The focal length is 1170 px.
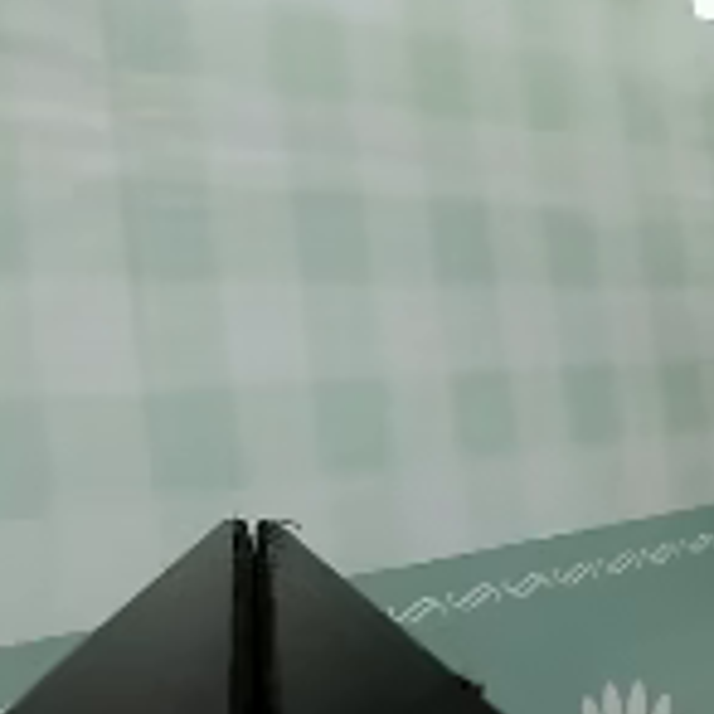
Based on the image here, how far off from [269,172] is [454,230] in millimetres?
100

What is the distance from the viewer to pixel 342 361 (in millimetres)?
458

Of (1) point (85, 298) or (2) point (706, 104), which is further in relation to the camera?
(2) point (706, 104)

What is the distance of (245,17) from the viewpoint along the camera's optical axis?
1.486 ft

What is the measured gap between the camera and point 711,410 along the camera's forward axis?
2.053ft

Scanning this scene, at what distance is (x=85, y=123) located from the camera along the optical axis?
397 mm

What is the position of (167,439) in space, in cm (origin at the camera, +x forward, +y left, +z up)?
(39.9, 6.5, -2.8)

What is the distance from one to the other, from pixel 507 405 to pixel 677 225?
0.175 meters

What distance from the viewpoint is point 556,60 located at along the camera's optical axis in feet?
1.902

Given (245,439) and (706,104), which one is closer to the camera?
(245,439)

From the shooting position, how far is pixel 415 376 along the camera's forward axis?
0.484 meters

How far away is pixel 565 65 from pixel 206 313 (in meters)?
0.261

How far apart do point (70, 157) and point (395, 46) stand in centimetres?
17.5

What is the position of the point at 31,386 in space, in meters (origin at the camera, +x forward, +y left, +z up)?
(0.368, 0.104, -0.009)

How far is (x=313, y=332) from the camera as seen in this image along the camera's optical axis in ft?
1.479

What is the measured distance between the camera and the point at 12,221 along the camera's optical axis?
0.373m

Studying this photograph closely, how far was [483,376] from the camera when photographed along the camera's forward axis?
1.678 ft

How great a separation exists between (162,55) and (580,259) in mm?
238

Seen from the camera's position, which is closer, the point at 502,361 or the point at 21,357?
the point at 21,357

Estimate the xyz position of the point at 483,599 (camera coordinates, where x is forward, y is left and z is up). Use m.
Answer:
(0.492, -0.053, -0.102)

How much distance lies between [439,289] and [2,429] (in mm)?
210
